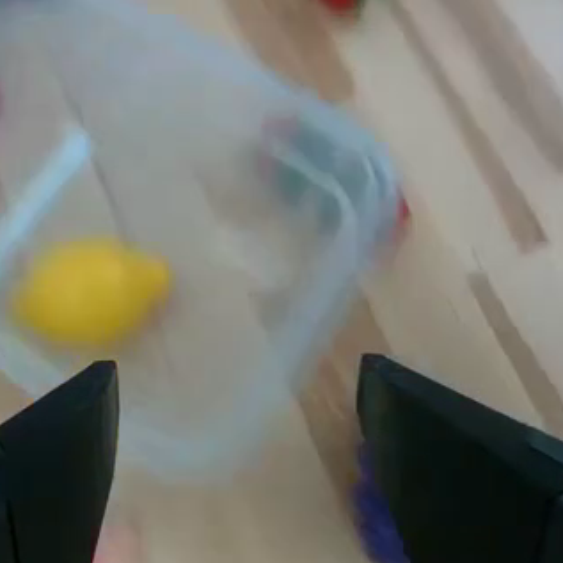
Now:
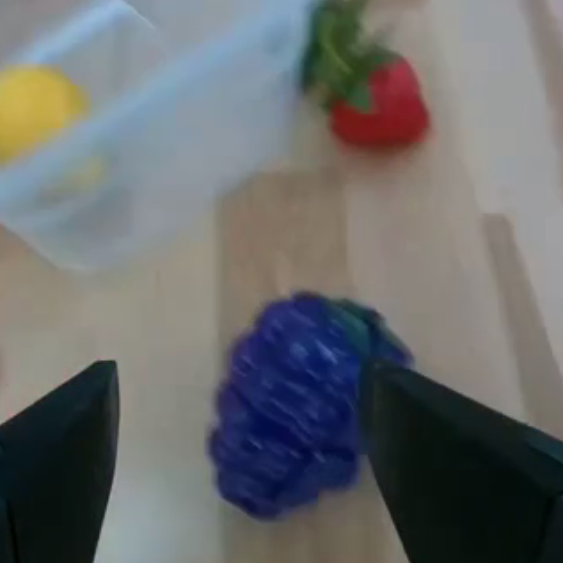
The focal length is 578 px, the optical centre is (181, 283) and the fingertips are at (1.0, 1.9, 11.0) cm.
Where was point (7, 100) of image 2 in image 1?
[55, 288]
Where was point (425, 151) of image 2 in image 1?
[410, 234]
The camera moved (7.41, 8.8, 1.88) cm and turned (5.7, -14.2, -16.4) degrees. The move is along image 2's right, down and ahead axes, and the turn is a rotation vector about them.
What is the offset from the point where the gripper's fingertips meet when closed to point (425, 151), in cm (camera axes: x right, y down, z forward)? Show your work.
In image 1: (410, 234)
Lens distortion: small
Corrected for the turn = (410, 234) rotated by (-5.7, 14.2, 16.4) degrees = (594, 387)
Shift in y = 387 - 151 = 236 px
Pixels from centre = 387 - 283 = 104 px
Depth = (focal length · move down - pixels from centre · move ahead) / shift = (578 · 8.8 - 104 · 1.88) / 236 = (5086.4 - 195.52) / 236 = 4890.88 / 236 = 20.7 cm
Right of the camera = (x - centre x) · depth / focal length = (425 - 181) · 20.7 / 578 = 8.7 cm
Down from the camera = (y - centre y) · depth / focal length = (151 - 283) · 20.7 / 578 = -4.7 cm
Offset = (right, down, depth) - fingertips = (8.7, -4.7, 20.7) - (1.0, 1.9, 11.0) = (7.7, -6.6, 9.7) cm
Is that point where the fingertips would close? no
